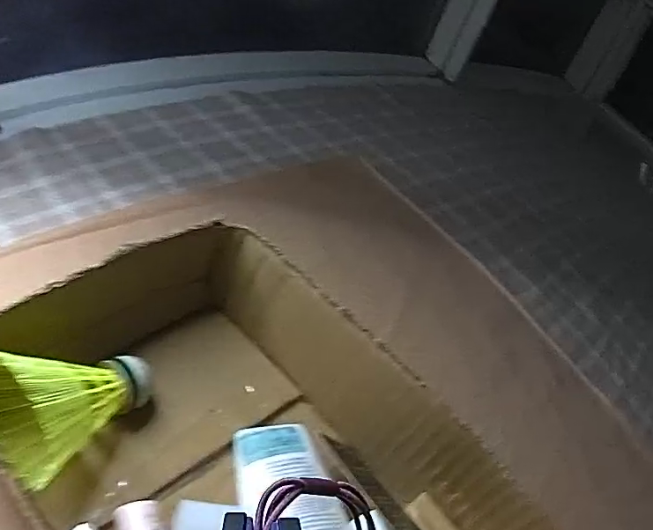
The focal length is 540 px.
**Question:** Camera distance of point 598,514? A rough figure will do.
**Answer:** 32 centimeters

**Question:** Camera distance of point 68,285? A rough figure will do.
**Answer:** 23 centimeters

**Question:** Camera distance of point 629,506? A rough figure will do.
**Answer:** 33 centimeters

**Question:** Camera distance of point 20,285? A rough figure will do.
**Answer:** 29 centimeters

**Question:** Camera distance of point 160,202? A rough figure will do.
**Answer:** 39 centimeters

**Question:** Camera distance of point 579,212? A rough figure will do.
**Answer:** 71 centimeters

